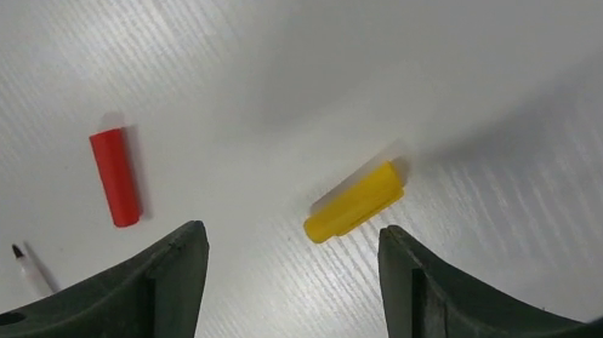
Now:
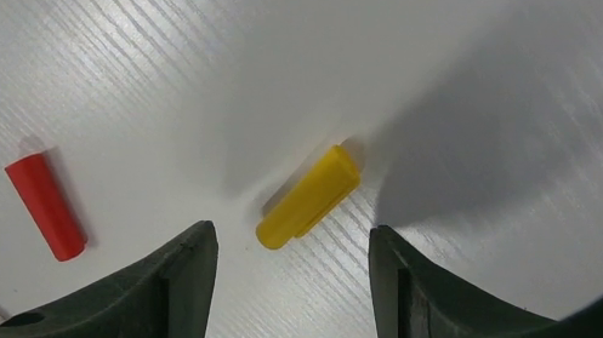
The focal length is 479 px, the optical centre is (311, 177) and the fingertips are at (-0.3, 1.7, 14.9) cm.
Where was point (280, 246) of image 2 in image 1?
[322, 241]
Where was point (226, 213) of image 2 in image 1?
[277, 205]
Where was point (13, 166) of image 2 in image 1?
[97, 136]
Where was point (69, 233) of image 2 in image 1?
[130, 203]
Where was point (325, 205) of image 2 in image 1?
[368, 212]
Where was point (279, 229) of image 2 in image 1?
[324, 226]
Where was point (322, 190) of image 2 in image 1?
[368, 199]
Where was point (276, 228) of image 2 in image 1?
[321, 225]
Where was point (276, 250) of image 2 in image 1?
[318, 244]
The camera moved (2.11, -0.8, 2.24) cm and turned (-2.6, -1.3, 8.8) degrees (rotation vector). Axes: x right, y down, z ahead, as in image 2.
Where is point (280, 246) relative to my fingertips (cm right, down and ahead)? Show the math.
In image 1: (322, 241)
Lens distortion: small
With the camera's turn undone = (322, 241) rotated by (2.6, 1.3, -8.8) degrees = (341, 216)
Disparity in x = 341 − 280 = 61 px
Pixels from centre = 341 − 311 = 30 px
Depth = (focal length × move right − pixels from centre × move ahead) / disparity = (479 × 2.11 − 30 × 2.24) / 61 = (1010.69 − 67.2) / 61 = 943.49 / 61 = 15.5 cm
Right of the camera = (x − centre x) × depth / focal length = (280 − 311) × 15.5 / 479 = -1.0 cm
Down from the camera = (y − centre y) × depth / focal length = (246 − 177) × 15.5 / 479 = 2.2 cm
Offset = (right, down, depth) − fingertips = (-1.0, 2.2, 15.5) − (-0.3, 1.7, 14.9) = (-0.7, 0.5, 0.6) cm
Would the fingertips close on that exact spot? yes
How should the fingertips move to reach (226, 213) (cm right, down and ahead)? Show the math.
In image 1: (277, 205)
Lens distortion: small
With the camera's turn undone = (277, 205) rotated by (2.6, 1.3, -8.8) degrees = (291, 187)
Disparity in x = 291 − 226 = 65 px
Pixels from centre = 291 − 311 = -20 px
Depth = (focal length × move right − pixels from centre × move ahead) / disparity = (479 × 2.11 − (-20) × 2.24) / 65 = (1010.69 − (-44.8)) / 65 = 1055.49 / 65 = 16.2 cm
Right of the camera = (x − centre x) × depth / focal length = (226 − 311) × 16.2 / 479 = -2.9 cm
Down from the camera = (y − centre y) × depth / focal length = (213 − 177) × 16.2 / 479 = 1.2 cm
Offset = (right, down, depth) − fingertips = (-2.9, 1.2, 16.2) − (-0.3, 1.7, 14.9) = (-2.6, -0.5, 1.3) cm
Would the fingertips close on that exact spot? maybe
